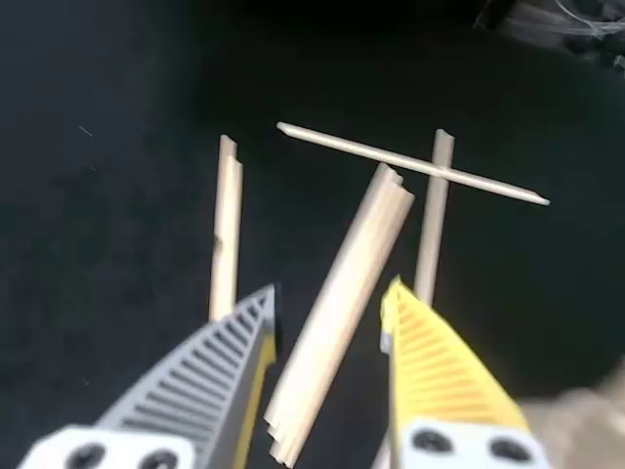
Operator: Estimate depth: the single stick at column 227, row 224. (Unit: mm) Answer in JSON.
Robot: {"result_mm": 308}
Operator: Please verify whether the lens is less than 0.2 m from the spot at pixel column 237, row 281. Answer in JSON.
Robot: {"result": false}
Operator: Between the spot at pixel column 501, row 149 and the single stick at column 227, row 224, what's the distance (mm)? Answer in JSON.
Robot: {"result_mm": 222}
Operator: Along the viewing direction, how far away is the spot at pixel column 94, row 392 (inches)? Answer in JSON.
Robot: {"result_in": 10}
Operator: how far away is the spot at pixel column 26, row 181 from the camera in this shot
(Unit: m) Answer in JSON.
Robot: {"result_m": 0.31}
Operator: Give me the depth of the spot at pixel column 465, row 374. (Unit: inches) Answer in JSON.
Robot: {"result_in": 4}
